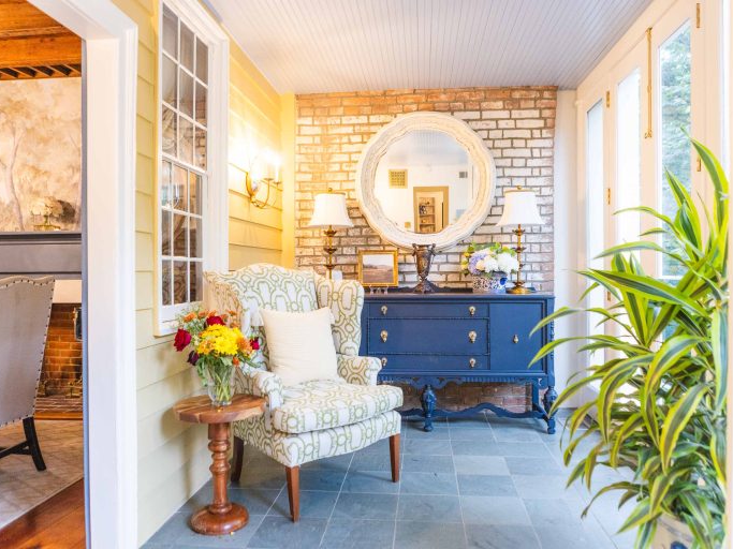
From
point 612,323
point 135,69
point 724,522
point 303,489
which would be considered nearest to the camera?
point 724,522

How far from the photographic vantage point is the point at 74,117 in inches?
165

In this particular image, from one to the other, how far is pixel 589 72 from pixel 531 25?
0.97m

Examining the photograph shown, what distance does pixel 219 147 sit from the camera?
291cm

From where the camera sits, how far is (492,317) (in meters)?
3.46

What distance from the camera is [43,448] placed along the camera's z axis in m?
3.30

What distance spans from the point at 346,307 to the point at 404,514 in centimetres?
117

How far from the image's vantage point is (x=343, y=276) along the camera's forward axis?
13.3ft

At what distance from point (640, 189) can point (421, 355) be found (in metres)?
1.75

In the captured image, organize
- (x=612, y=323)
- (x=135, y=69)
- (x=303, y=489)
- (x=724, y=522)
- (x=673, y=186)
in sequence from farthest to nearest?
(x=612, y=323), (x=303, y=489), (x=135, y=69), (x=673, y=186), (x=724, y=522)

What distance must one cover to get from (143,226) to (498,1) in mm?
2169

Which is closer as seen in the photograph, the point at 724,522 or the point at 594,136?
the point at 724,522

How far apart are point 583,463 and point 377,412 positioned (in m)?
1.15

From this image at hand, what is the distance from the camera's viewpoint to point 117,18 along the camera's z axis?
1947 millimetres

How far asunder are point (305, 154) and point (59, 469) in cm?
277

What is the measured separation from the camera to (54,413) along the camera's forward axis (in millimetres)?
4018

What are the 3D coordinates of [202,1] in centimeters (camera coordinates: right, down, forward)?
(-89, -149, 268)

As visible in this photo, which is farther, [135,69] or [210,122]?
[210,122]

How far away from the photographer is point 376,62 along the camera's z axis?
347cm

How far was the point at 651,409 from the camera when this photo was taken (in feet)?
4.45

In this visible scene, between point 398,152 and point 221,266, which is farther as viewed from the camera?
point 398,152

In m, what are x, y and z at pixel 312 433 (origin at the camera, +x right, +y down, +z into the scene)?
(-0.25, 0.74, 2.29)

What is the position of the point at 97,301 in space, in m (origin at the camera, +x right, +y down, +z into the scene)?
(-1.08, 0.11, 1.99)
